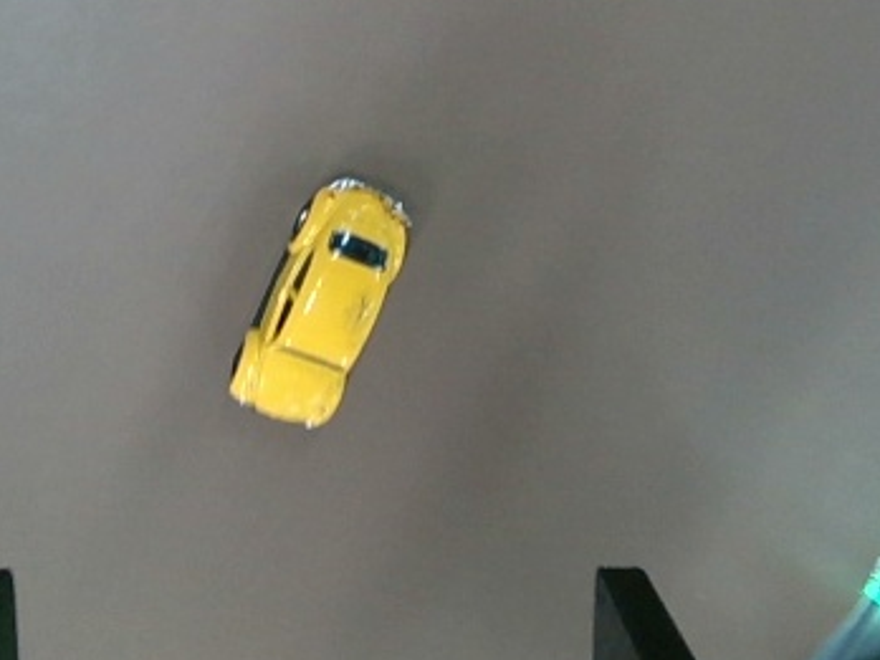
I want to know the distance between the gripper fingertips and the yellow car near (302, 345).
23.6 cm

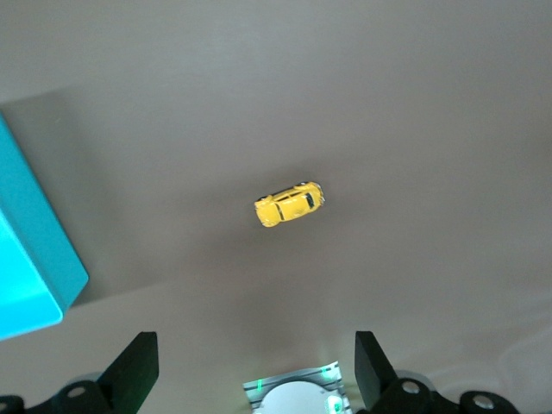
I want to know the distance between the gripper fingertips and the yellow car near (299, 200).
35.6 cm

